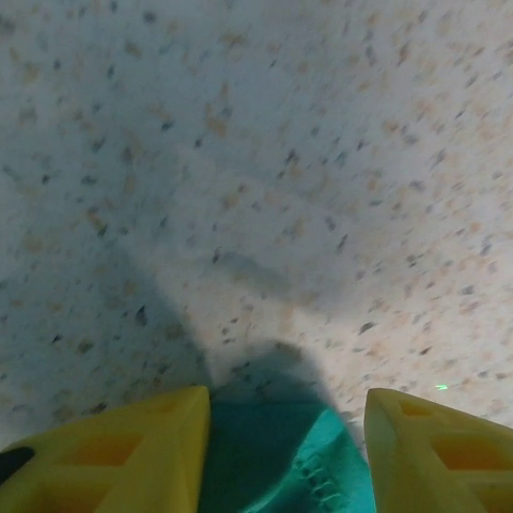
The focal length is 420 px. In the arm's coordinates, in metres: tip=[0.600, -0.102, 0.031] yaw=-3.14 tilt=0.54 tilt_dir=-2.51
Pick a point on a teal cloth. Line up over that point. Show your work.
Teal cloth: at (280, 456)
Spot straight below the gripper: (271, 390)
Offset right in the image ≈ -0.004 m
Offset up in the image ≈ -0.008 m
Image right, in the arm's axes = (cos(yaw), sin(yaw)) = (cos(-3.14), sin(-3.14)) = (-1.000, -0.002)
Image up, in the arm's axes = (-sin(yaw), cos(yaw)) = (0.002, -1.000)
Move = offset right × image right + offset up × image up = -0.004 × (-1.000, -0.002) + (-0.008) × (0.002, -1.000) = (0.004, 0.008) m
New position = tip + move = (0.600, -0.102) + (0.004, 0.008) = (0.604, -0.094) m
Length of the move = √(0.004² + 0.008²) = 0.009 m
Lined up before the move (within 0.02 m)? 0.009 < 0.02, so yes
